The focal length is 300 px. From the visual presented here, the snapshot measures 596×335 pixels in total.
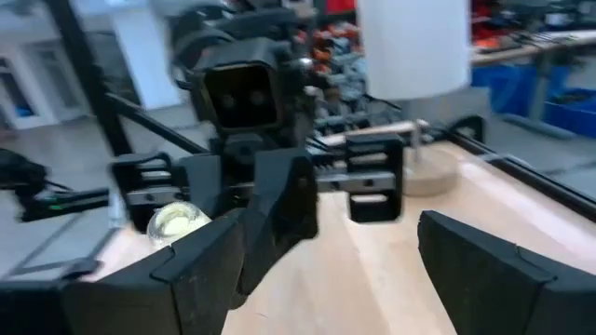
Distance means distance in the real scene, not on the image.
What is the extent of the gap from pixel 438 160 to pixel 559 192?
0.573ft

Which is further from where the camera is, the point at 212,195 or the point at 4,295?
the point at 212,195

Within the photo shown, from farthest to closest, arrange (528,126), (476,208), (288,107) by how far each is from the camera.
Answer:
(528,126) > (476,208) > (288,107)

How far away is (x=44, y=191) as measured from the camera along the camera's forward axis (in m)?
0.679

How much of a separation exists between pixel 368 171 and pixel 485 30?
415.8 cm

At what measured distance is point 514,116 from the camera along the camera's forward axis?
2.888 meters

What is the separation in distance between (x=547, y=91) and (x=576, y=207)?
299.2 centimetres

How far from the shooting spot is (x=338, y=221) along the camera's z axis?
0.476 metres

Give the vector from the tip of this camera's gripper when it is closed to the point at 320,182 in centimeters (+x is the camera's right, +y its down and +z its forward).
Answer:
(0.2, -1.0, 6.7)

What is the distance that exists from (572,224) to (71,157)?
4.608m

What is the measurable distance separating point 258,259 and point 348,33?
2194mm

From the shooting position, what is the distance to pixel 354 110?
7.568ft

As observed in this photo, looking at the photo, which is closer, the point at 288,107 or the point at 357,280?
the point at 288,107

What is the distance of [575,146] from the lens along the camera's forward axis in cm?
231.3

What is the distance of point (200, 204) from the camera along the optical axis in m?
0.151

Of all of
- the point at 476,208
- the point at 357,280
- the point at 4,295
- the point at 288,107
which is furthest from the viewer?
the point at 476,208

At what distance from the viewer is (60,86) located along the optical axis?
455.7 centimetres

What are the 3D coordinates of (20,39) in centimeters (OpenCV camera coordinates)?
(-397.6, -184.3, 425.2)

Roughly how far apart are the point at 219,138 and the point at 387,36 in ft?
1.077

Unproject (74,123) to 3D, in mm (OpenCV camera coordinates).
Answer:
(-3987, -808, 5273)

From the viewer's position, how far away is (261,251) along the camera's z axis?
0.130m

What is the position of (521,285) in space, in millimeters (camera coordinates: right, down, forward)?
(45, 24, 60)

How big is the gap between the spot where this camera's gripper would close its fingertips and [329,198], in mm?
442

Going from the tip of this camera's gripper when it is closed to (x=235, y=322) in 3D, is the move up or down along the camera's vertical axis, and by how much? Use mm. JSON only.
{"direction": "down", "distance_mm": 153}

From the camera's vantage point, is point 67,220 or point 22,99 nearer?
point 67,220

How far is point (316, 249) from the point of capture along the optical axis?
1.393ft

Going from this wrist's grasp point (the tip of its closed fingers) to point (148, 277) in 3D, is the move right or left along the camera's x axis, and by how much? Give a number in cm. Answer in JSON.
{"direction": "left", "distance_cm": 4.0}
